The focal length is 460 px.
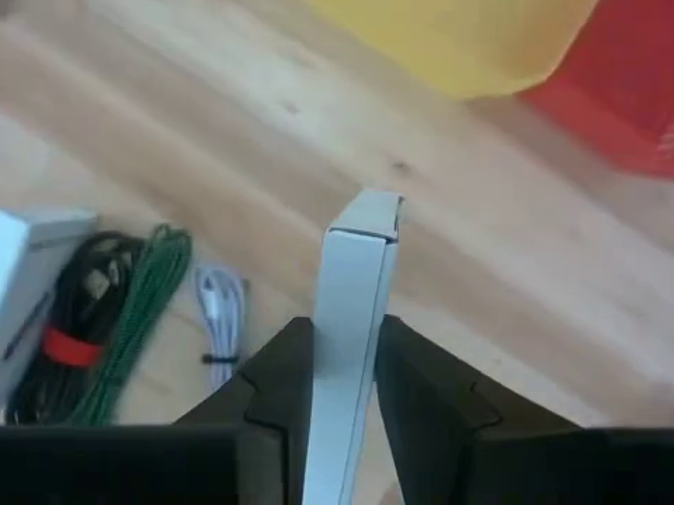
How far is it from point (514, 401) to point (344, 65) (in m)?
0.24

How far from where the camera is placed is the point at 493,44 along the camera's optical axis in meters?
0.28

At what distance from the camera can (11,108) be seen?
0.803 ft

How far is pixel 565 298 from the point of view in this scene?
0.979 feet

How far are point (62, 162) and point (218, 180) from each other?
9.0cm

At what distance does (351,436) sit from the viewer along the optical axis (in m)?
0.11

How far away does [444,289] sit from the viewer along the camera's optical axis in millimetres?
288

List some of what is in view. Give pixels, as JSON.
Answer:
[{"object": "green braided cable", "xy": [136, 330]}, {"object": "white coiled cable", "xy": [218, 312]}, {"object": "red tie", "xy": [72, 348]}]

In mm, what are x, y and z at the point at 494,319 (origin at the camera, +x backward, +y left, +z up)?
(-293, -98, -42)

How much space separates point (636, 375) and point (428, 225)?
0.17 m

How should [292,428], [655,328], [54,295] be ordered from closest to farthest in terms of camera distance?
[292,428], [54,295], [655,328]

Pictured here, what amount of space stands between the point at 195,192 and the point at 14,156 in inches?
4.13

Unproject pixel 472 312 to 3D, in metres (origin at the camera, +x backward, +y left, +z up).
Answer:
(-0.291, -0.083, -0.037)

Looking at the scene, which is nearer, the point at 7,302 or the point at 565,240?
the point at 7,302

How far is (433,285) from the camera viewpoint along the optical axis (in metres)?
0.29

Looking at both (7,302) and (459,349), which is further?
(459,349)

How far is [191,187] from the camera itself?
0.26 m

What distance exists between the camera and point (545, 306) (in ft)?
0.97
